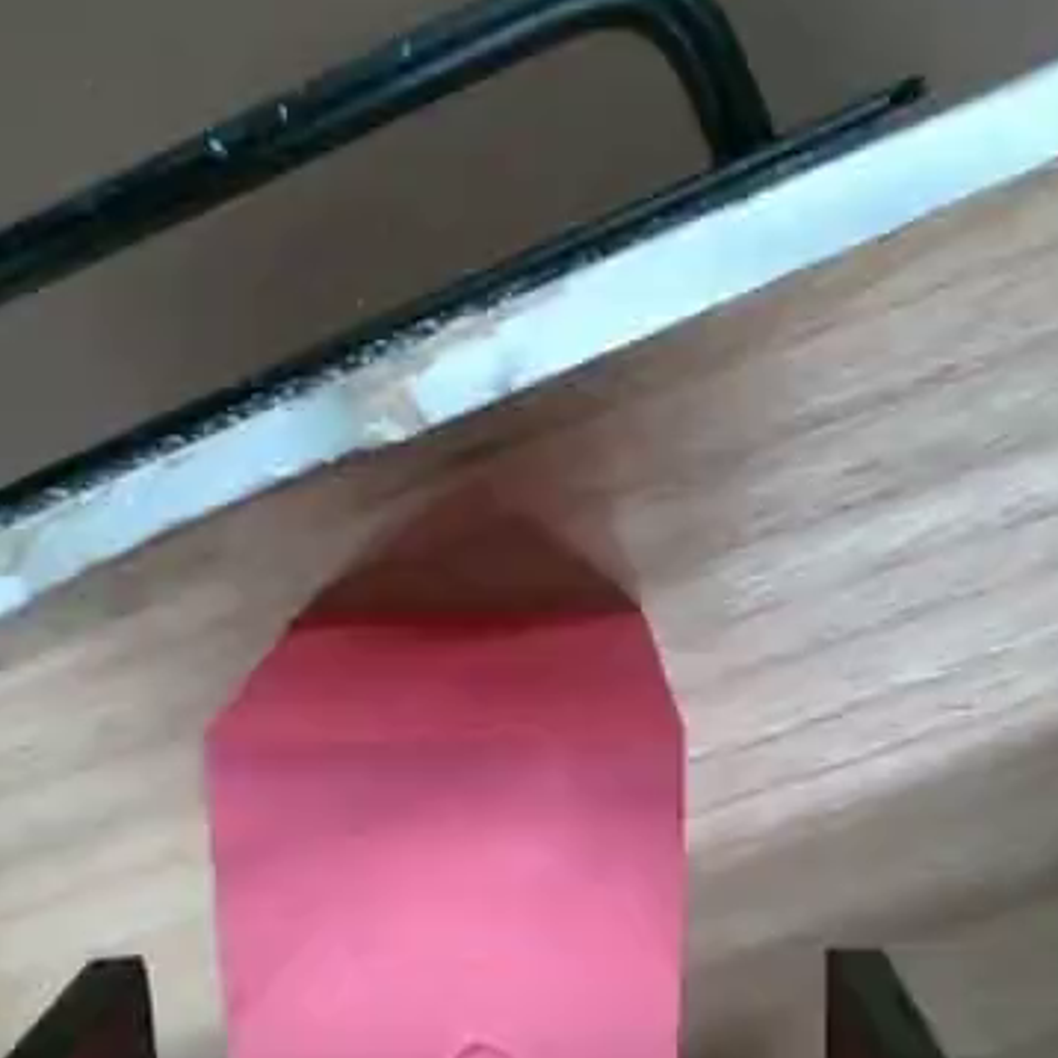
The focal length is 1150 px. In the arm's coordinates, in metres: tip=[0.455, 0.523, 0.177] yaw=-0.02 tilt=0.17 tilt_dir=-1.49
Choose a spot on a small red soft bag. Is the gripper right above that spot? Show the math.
Small red soft bag: at (453, 882)
Where the gripper would land: (499, 958)
Offset right in the picture ≈ -0.004 m
Offset up in the picture ≈ 0.019 m
Picture right, in the arm's axes = (cos(yaw), sin(yaw)) = (cos(-0.02), sin(-0.02)) = (1.000, -0.020)
Picture up, in the arm's axes = (-sin(yaw), cos(yaw)) = (0.020, 1.000)
Move = offset right × picture right + offset up × picture up = -0.004 × (1.000, -0.020) + 0.019 × (0.020, 1.000) = (-0.004, 0.019) m
New position = tip + move = (0.455, 0.523) + (-0.004, 0.019) = (0.451, 0.542) m
Length of the move = √((-0.004)² + 0.019²) = 0.019 m
Lined up (within 0.02 m)? 0.019 < 0.02, so yes
